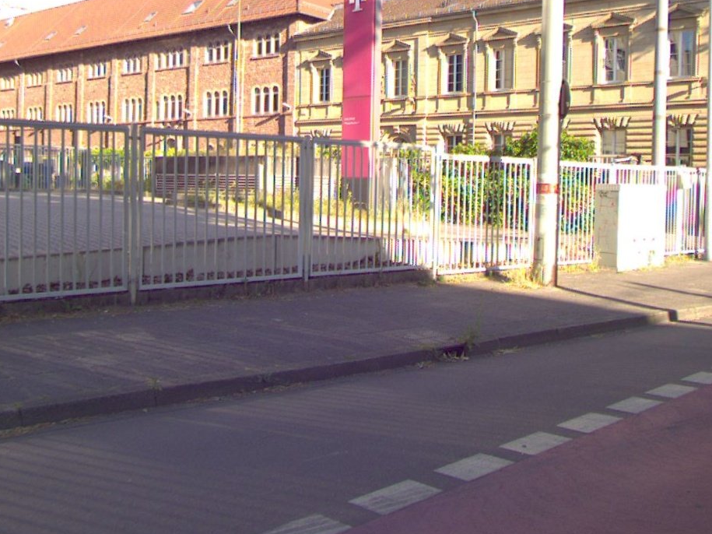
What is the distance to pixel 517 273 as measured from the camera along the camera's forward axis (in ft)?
39.9

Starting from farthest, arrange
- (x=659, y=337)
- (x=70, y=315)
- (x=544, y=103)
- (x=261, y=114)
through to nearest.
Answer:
(x=261, y=114) > (x=544, y=103) > (x=659, y=337) > (x=70, y=315)

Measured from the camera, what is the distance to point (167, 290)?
28.8 ft

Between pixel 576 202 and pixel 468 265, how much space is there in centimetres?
1322

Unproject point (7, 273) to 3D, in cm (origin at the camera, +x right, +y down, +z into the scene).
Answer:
(-353, 7, 756)

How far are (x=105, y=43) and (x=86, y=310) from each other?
2168 inches

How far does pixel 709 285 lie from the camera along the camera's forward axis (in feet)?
42.3

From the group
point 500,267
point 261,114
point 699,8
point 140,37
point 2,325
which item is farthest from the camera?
point 140,37

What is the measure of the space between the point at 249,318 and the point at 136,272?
147 cm

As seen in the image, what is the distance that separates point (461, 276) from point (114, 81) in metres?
51.2

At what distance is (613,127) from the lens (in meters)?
36.9

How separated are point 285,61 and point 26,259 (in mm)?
41108

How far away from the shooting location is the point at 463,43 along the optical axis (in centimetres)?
4003

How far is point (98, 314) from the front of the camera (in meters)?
7.93

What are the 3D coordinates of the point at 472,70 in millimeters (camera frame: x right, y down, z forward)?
(5974, -9766, 39888)

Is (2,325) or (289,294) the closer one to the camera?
(2,325)

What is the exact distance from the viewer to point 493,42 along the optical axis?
39081 millimetres

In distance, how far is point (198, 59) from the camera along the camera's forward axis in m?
51.8

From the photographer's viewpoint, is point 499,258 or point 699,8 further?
point 699,8

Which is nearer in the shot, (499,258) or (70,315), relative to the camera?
(70,315)

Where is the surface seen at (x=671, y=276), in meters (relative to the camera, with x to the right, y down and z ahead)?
(5.25, 0.13, 13.60)

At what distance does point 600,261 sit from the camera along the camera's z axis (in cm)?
1457

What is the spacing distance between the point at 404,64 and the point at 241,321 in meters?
37.0
